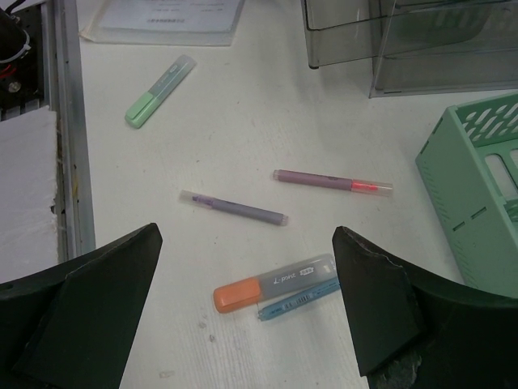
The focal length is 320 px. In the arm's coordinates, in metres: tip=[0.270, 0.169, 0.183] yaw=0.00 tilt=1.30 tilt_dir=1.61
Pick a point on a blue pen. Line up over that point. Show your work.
Blue pen: at (322, 289)
Going straight down, the gripper lands at: (274, 285)
Gap right in the picture ≈ 0.043 m
Gap up in the picture ≈ -0.004 m
Picture right, in the arm's axes = (cos(yaw), sin(yaw)) = (cos(0.00), sin(0.00)) = (1.000, 0.000)
Picture up, in the arm's axes = (-sin(yaw), cos(yaw)) = (0.000, 1.000)
Move = gap right × picture right + gap up × picture up = 0.043 × (1.000, 0.000) + (-0.004) × (0.000, 1.000) = (0.043, -0.004) m
Target = tip + move = (0.270, 0.169) + (0.043, -0.004) = (0.313, 0.165) m
Length of the move = √(0.043² + (-0.004)²) = 0.043 m
Lined up before the move (within 0.02 m)? 0.043 ≥ 0.02, so no
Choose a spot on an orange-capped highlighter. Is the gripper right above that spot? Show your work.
Orange-capped highlighter: at (306, 273)
Going straight down, the gripper lands at: (274, 285)
Gap right in the picture ≈ 0.029 m
Gap up in the picture ≈ 0.011 m
Picture right, in the arm's axes = (cos(yaw), sin(yaw)) = (cos(0.00), sin(0.00)) = (1.000, 0.000)
Picture up, in the arm's axes = (-sin(yaw), cos(yaw)) = (0.000, 1.000)
Move = gap right × picture right + gap up × picture up = 0.029 × (1.000, 0.000) + 0.011 × (0.000, 1.000) = (0.029, 0.011) m
Target = tip + move = (0.270, 0.169) + (0.029, 0.011) = (0.299, 0.180) m
Length of the move = √(0.029² + 0.011²) = 0.031 m
Lined up (within 0.02 m)? 0.031 ≥ 0.02, so no
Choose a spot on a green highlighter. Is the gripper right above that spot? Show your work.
Green highlighter: at (151, 99)
Going straight down, the gripper lands at: (274, 285)
Gap right in the picture ≈ -0.153 m
Gap up in the picture ≈ 0.228 m
Picture right, in the arm's axes = (cos(yaw), sin(yaw)) = (cos(0.00), sin(0.00)) = (1.000, 0.000)
Picture up, in the arm's axes = (-sin(yaw), cos(yaw)) = (0.000, 1.000)
Move = gap right × picture right + gap up × picture up = -0.153 × (1.000, 0.000) + 0.228 × (0.000, 1.000) = (-0.153, 0.228) m
Target = tip + move = (0.270, 0.169) + (-0.153, 0.228) = (0.117, 0.397) m
Length of the move = √((-0.153)² + 0.228²) = 0.275 m
Lined up (within 0.02 m)? 0.275 ≥ 0.02, so no
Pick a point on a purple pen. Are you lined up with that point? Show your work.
Purple pen: at (202, 200)
Going straight down, the gripper lands at: (274, 285)
Gap right in the picture ≈ -0.078 m
Gap up in the picture ≈ 0.091 m
Picture right, in the arm's axes = (cos(yaw), sin(yaw)) = (cos(0.00), sin(0.00)) = (1.000, 0.000)
Picture up, in the arm's axes = (-sin(yaw), cos(yaw)) = (0.000, 1.000)
Move = gap right × picture right + gap up × picture up = -0.078 × (1.000, 0.000) + 0.091 × (0.000, 1.000) = (-0.078, 0.091) m
Target = tip + move = (0.270, 0.169) + (-0.078, 0.091) = (0.192, 0.260) m
Length of the move = √((-0.078)² + 0.091²) = 0.120 m
Lined up (within 0.02 m)? 0.120 ≥ 0.02, so no
